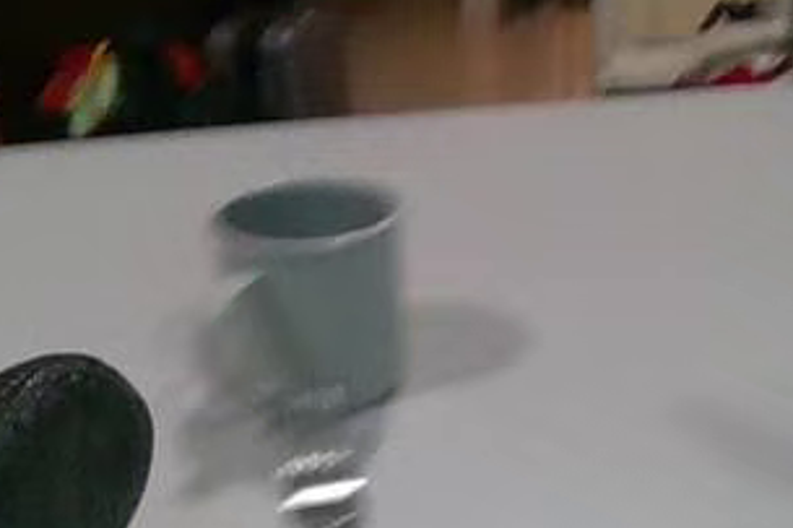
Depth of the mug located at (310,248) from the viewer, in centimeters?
Roughly 39.1 centimeters.
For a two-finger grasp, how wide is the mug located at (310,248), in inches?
2.5 inches or so.
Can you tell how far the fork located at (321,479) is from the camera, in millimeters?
Looks like 395 millimeters.
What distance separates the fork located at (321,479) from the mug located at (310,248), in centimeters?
Somewhere around 8.6 centimeters.
